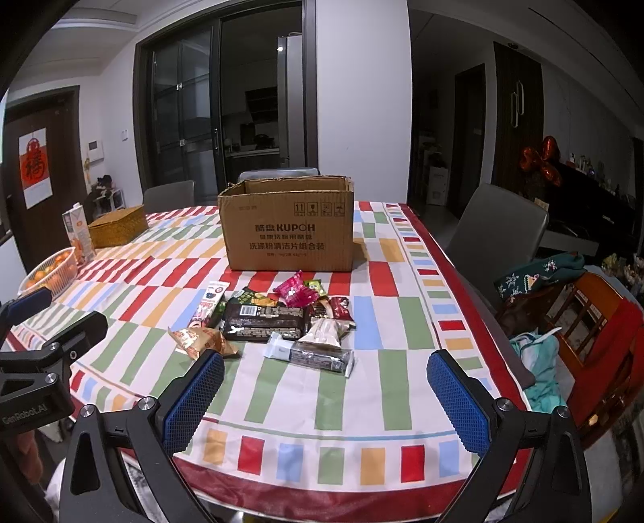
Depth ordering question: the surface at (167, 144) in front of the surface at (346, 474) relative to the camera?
no

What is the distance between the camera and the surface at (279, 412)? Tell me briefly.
0.223m from the camera.

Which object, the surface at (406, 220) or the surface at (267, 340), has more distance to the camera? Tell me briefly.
The farther one is the surface at (406, 220).

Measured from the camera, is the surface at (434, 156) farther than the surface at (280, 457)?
yes

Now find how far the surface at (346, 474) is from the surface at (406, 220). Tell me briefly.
Best guess: 0.673m.

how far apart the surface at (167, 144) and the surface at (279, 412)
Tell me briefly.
Just about 2.217m.

